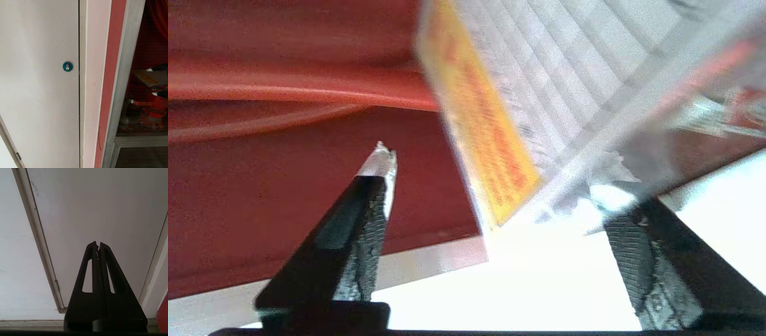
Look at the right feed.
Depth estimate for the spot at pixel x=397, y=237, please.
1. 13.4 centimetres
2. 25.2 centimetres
2.

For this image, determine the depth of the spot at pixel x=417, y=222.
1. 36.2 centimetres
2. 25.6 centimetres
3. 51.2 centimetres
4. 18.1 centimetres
2.

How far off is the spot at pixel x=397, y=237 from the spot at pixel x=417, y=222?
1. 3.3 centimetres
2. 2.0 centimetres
2.

